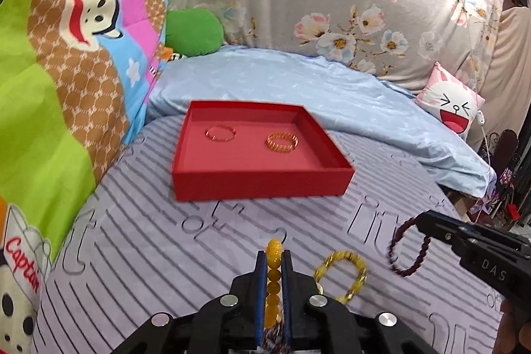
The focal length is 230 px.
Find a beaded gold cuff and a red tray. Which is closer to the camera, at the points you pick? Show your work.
Beaded gold cuff: at (281, 141), depth ≈ 41.7 cm
Red tray: at (258, 184), depth ≈ 27.8 cm
Compare the depths: 27.8 < 41.7
Answer: red tray
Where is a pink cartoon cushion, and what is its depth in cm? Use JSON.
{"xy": [452, 104], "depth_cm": 84.6}
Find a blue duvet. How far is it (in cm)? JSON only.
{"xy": [309, 82], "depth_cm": 69.3}
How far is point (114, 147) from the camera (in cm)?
30.8
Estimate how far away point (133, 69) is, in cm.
33.7
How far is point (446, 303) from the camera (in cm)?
21.1
